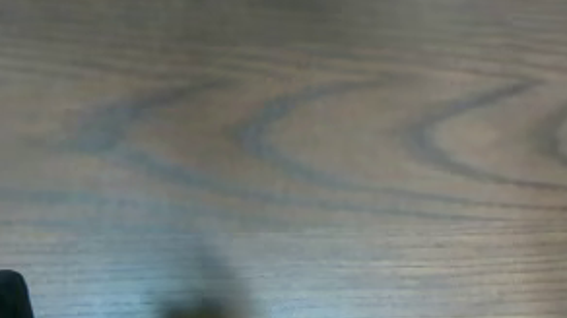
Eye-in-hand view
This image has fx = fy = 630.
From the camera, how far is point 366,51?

Seen from the camera, point 366,51 lies at a depth of 42.5 centimetres.

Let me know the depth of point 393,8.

The distance between the lens and point 393,8 is 43.0 centimetres.

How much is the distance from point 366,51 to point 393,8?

The vector from point 366,51 to point 393,8 has a length of 3.8 centimetres.

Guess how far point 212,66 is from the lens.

From where the picture was taken, point 212,66 is about 41.3 centimetres away.

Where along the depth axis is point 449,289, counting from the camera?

Point 449,289 is at a depth of 41.6 centimetres.

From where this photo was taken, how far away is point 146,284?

The depth of point 146,284 is 39.6 centimetres.

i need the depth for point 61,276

Relative to the camera, point 61,276 sits at a depth of 39.2 centimetres.

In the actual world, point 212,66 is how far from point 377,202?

From point 212,66 to point 377,202 it is 14.0 centimetres.

